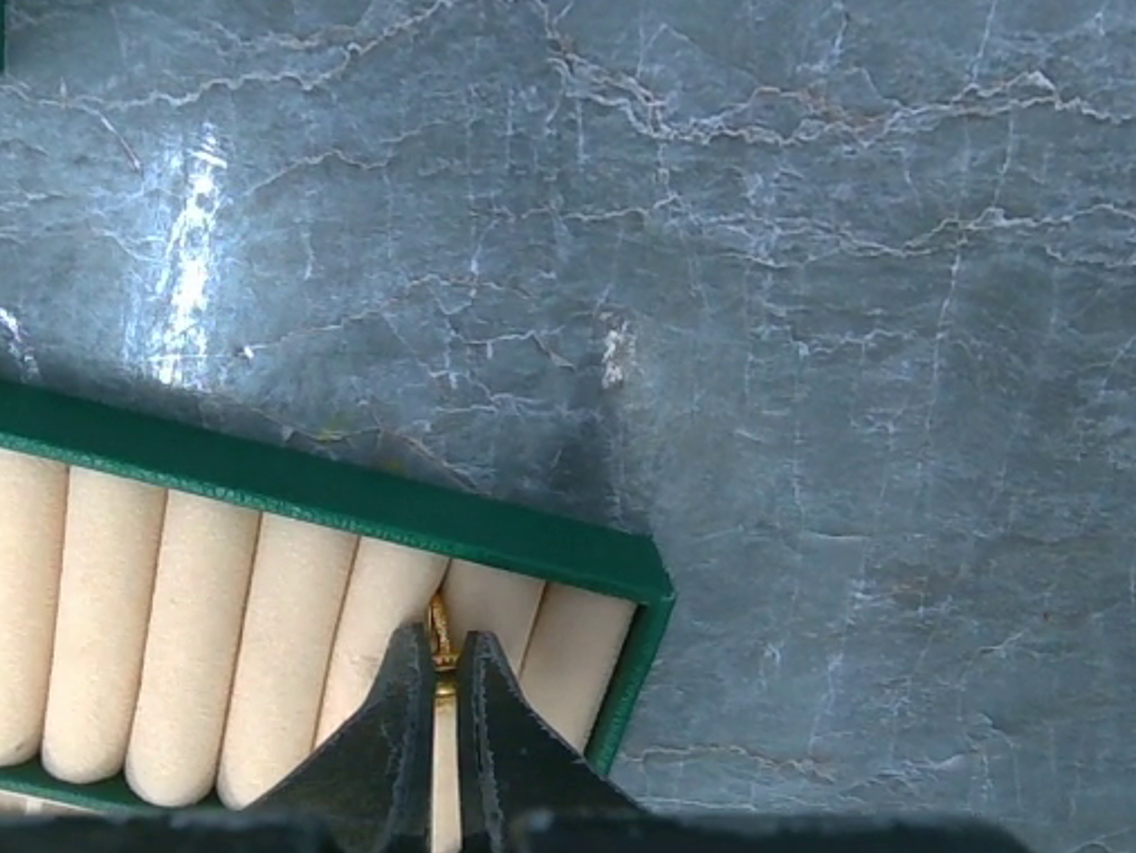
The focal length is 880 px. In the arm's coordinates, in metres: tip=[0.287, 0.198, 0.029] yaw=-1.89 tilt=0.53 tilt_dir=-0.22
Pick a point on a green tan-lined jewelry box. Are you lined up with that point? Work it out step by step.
Green tan-lined jewelry box: at (10, 420)
Going straight down, the gripper lands at: (455, 619)
Error right in the picture ≈ -0.074 m
Error up in the picture ≈ 0.037 m
Picture right, in the arm's axes = (cos(yaw), sin(yaw)) = (cos(-1.89), sin(-1.89)) = (-0.314, -0.949)
Picture up, in the arm's axes = (-sin(yaw), cos(yaw)) = (0.949, -0.314)
Move = error right × picture right + error up × picture up = -0.074 × (-0.314, -0.949) + 0.037 × (0.949, -0.314) = (0.058, 0.059) m
Goal = tip + move = (0.287, 0.198) + (0.058, 0.059) = (0.345, 0.257) m
Distance to move = √(0.058² + 0.059²) = 0.083 m
Lined up (within 0.02 m)? 0.083 ≥ 0.02, so no
